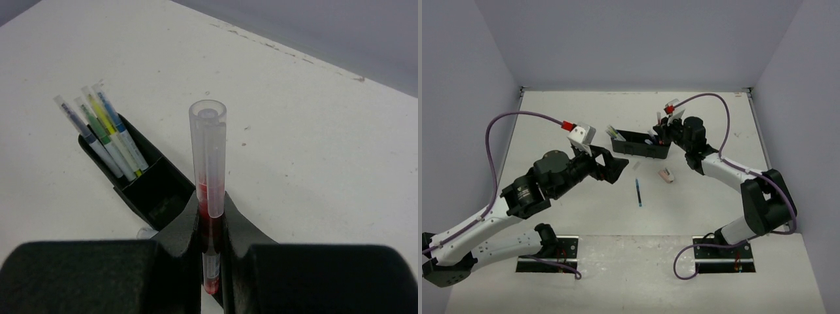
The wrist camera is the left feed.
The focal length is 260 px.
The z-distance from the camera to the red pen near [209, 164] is 7.7 centimeters.
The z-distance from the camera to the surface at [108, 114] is 26.0 centimeters.
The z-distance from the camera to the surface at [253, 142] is 35.9 centimeters.
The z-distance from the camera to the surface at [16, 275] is 3.1 centimeters.
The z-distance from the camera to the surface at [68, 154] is 36.7 centimeters.
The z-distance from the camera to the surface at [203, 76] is 42.2 centimeters.
